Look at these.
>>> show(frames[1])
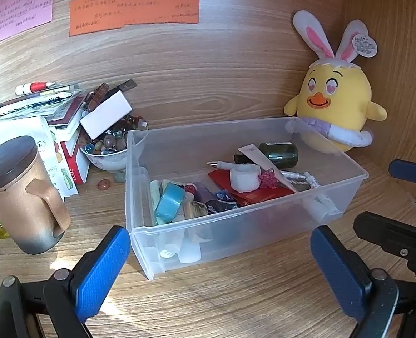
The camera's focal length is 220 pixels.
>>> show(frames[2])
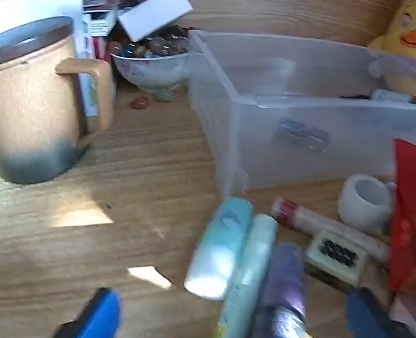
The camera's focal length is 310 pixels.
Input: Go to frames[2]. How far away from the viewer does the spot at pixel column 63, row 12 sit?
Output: roughly 0.207 metres
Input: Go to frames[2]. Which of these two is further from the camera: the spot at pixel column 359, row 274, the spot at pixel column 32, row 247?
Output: the spot at pixel column 32, row 247
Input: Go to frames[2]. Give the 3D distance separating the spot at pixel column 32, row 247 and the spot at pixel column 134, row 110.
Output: roughly 0.180 metres
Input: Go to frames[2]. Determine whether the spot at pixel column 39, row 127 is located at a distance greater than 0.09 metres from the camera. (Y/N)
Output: Y
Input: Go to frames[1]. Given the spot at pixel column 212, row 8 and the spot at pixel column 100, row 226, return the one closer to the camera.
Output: the spot at pixel column 100, row 226
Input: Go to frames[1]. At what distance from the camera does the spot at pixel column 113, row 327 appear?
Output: roughly 0.144 metres
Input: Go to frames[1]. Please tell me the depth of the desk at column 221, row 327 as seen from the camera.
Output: roughly 0.152 metres
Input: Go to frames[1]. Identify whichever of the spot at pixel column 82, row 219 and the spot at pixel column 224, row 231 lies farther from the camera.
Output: the spot at pixel column 82, row 219
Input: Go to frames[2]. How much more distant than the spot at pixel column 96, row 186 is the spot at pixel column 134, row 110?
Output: roughly 0.090 metres
